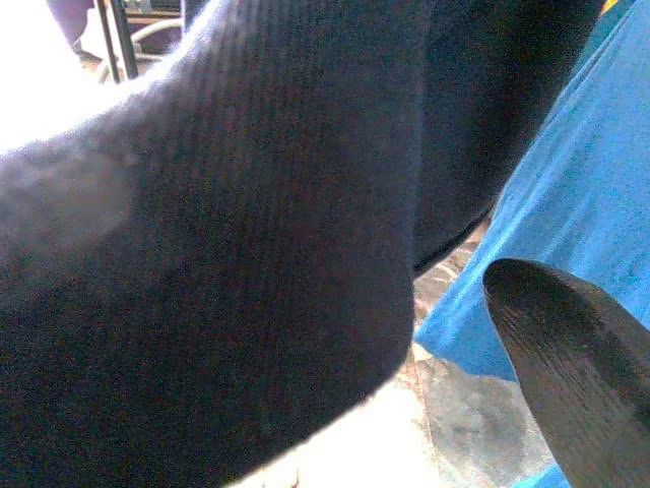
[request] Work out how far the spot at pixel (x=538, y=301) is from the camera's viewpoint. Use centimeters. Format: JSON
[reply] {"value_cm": 8.1}
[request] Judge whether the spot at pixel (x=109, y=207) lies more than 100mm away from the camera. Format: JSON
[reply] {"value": false}
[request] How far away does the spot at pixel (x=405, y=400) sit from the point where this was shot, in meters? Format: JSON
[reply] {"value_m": 0.770}
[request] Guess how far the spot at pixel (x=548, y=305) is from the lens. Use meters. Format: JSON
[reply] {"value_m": 0.078}
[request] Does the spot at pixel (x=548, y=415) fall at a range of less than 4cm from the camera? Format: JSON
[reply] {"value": false}
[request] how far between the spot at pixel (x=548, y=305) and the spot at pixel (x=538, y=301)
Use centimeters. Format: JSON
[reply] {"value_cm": 0.3}
